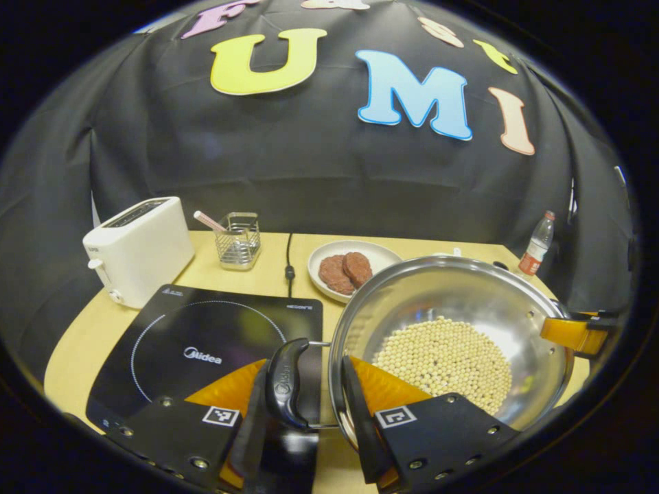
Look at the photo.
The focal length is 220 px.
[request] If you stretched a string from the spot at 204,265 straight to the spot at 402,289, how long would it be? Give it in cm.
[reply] Around 44.9 centimeters
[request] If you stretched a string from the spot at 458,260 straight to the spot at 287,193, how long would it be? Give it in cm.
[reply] Around 48.8 centimeters
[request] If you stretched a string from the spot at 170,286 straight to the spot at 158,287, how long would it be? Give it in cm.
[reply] Around 6.1 centimeters
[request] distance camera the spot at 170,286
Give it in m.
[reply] Around 0.307 meters
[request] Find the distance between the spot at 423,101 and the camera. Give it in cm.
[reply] Around 45.8 centimeters
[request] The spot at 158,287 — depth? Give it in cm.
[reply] Around 32.8 centimeters
